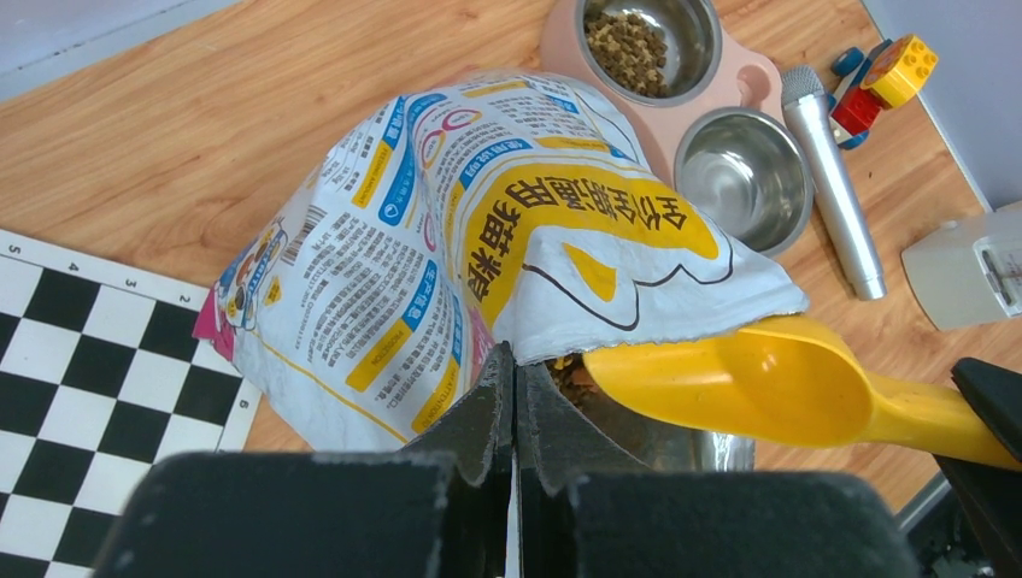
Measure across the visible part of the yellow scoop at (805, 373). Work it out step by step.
Actual span: about 5.4 cm
Endpoints: (798, 445), (812, 320)
Apparent span = sqrt((812 - 798)^2 + (445 - 320)^2) = 126 px
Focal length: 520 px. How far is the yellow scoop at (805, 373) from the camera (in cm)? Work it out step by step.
Distance from the camera = focal length * actual span / apparent span = 520 * 5.4 / 126 = 22.3 cm
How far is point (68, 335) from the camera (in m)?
0.363
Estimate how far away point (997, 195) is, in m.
0.595
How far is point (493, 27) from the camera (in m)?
0.459
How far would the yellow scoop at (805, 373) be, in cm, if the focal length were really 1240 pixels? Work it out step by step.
Distance from the camera = focal length * actual span / apparent span = 1240 * 5.4 / 126 = 53.1 cm
